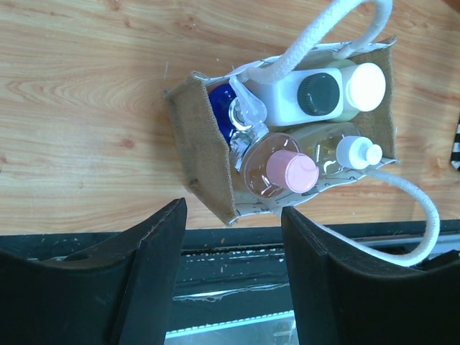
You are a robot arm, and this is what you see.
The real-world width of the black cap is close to 4 cm.
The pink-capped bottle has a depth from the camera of 22 cm.
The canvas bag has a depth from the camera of 29 cm.
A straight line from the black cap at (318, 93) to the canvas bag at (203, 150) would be 12 cm long.
